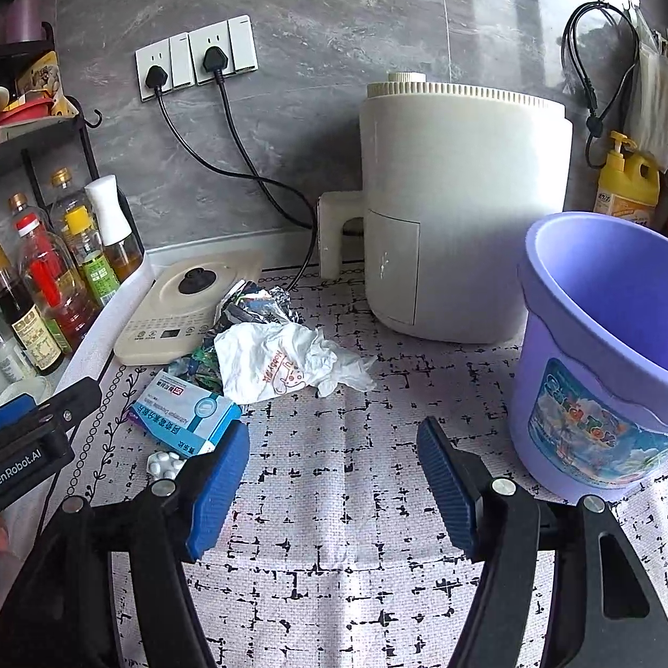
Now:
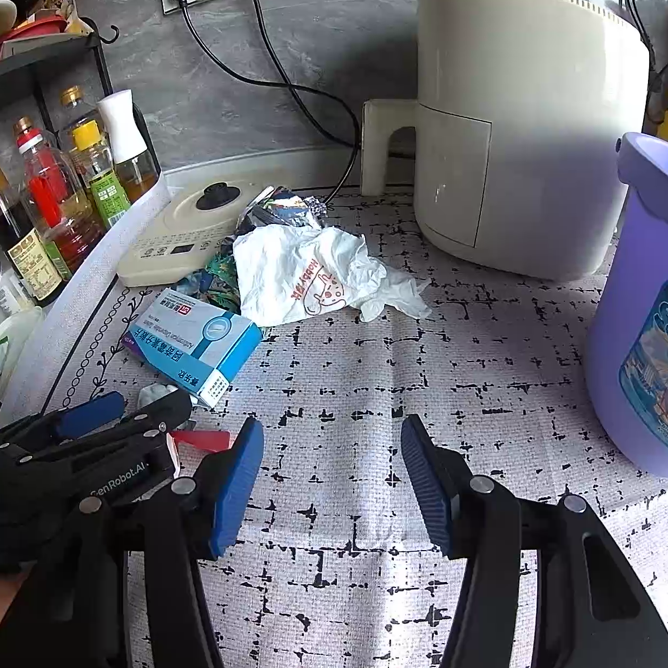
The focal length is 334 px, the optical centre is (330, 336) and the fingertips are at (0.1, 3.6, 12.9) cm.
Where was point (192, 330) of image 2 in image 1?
[186, 408]
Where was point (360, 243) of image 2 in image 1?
[314, 336]
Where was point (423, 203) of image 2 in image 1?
[371, 288]
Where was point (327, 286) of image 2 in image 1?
[290, 371]
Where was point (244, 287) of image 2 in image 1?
[225, 373]
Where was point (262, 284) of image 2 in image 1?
[239, 370]
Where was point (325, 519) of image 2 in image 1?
[297, 549]
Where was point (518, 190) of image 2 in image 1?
[449, 275]
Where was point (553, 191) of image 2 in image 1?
[479, 272]
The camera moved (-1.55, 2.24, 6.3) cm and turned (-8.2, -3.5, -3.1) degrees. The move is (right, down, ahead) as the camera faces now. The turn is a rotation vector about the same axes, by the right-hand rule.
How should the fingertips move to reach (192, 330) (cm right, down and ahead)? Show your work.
Same point in image 1: (186, 408)
Lens distortion: too large to triangulate
Depth by eye ≈ 22.5 cm
Right of the camera ≈ -9.9 cm
Down from the camera ≈ -0.4 cm
Offset = (right, down, depth) − fingertips = (-9.9, -0.4, 22.5) − (0.1, 3.6, 12.9) = (-10.0, -4.0, 9.6) cm
Between the fingers? no
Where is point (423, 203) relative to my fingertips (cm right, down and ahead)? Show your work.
Same point in image 1: (371, 288)
Lens distortion: too large to triangulate
Depth by eye ≈ 27.6 cm
Right of the camera ≈ 8.4 cm
Down from the camera ≈ -12.0 cm
Offset = (right, down, depth) − fingertips = (8.4, -12.0, 27.6) − (0.1, 3.6, 12.9) = (8.3, -15.6, 14.7) cm
Between the fingers? no
